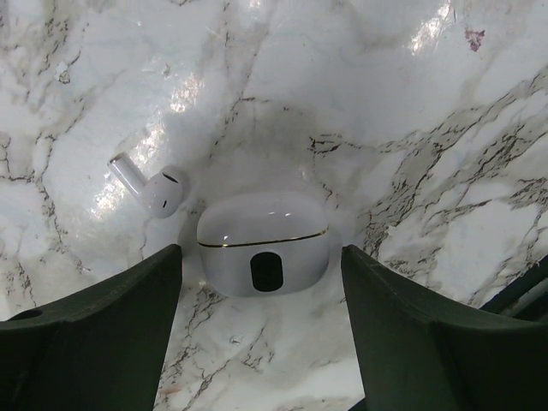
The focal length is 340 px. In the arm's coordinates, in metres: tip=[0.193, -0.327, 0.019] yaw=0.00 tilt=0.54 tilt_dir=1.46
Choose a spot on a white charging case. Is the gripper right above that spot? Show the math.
White charging case: pixel (263, 241)
Where the gripper would land: (262, 251)
Gap right in the picture: about 0.000 m
Gap up in the picture: about 0.013 m
Picture right, in the arm's axes = (cos(yaw), sin(yaw)) = (cos(0.00), sin(0.00)) = (1.000, 0.000)
Picture up, in the arm's axes = (-sin(yaw), cos(yaw)) = (0.000, 1.000)
Move = gap right * picture right + gap up * picture up = 0.000 * (1.000, 0.000) + 0.013 * (0.000, 1.000) = (0.000, 0.013) m
New position = tip + move = (0.193, -0.327) + (0.000, 0.013) = (0.193, -0.314) m
Distance to move = sqrt(0.000^2 + 0.013^2) = 0.013 m
Lined up (within 0.02 m)? 0.013 < 0.02, so yes
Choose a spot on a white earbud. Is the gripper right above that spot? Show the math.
White earbud: pixel (160, 194)
Where the gripper would land: (262, 251)
Gap right in the picture: about -0.040 m
Gap up in the picture: about 0.030 m
Picture right, in the arm's axes = (cos(yaw), sin(yaw)) = (cos(0.00), sin(0.00)) = (1.000, 0.000)
Picture up, in the arm's axes = (-sin(yaw), cos(yaw)) = (0.000, 1.000)
Move = gap right * picture right + gap up * picture up = -0.040 * (1.000, 0.000) + 0.030 * (0.000, 1.000) = (-0.040, 0.030) m
New position = tip + move = (0.193, -0.327) + (-0.040, 0.030) = (0.153, -0.297) m
Distance to move = sqrt((-0.040)^2 + 0.030^2) = 0.050 m
Lined up (within 0.02 m)? 0.050 >= 0.02, so no
